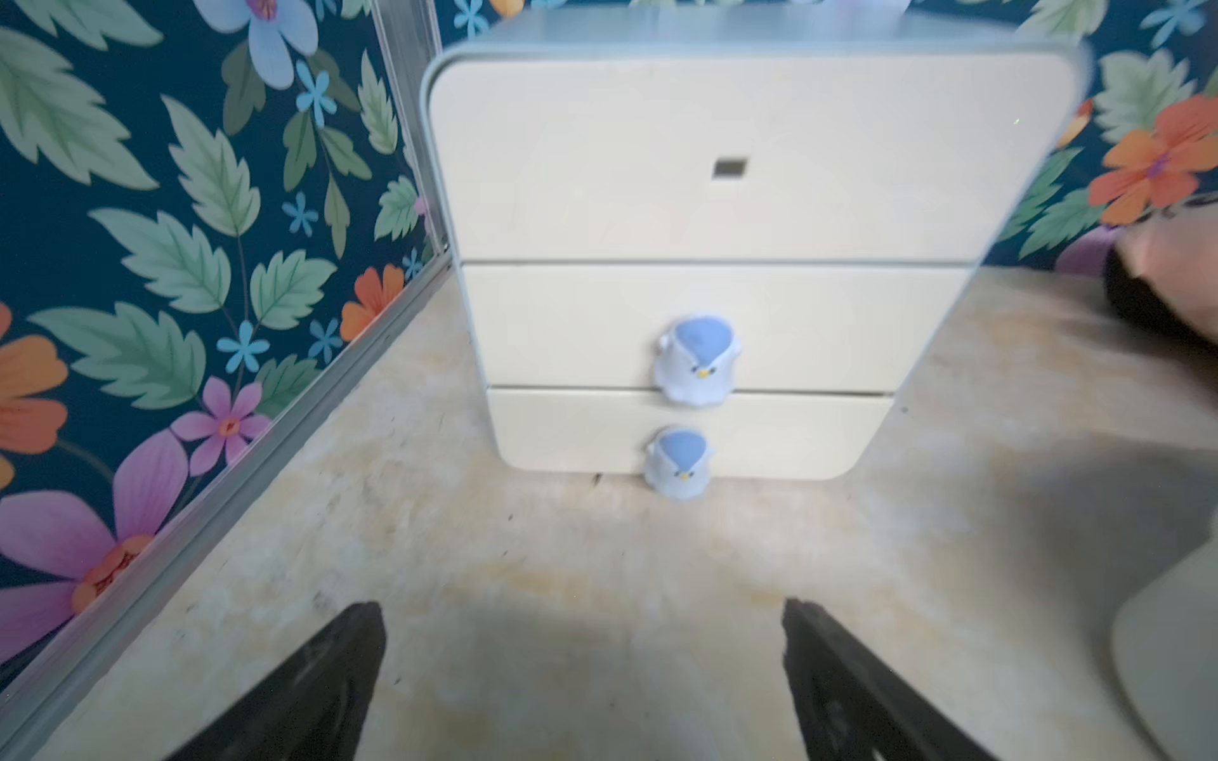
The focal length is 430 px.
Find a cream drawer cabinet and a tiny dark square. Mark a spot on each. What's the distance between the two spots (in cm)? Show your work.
Cream drawer cabinet: at (693, 198), depth: about 12.7 cm
Tiny dark square: at (731, 169), depth: about 12.2 cm
Gap in the image plane: about 1.1 cm
Depth gap = 12.7 - 12.2 = 0.5 cm
Distance = sqrt(gap in the image plane^2 + depth gap^2) = sqrt(1.1^2 + 0.5^2) = 1.2 cm
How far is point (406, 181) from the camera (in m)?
0.422
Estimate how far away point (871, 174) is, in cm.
11.9
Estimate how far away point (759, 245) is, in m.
0.134
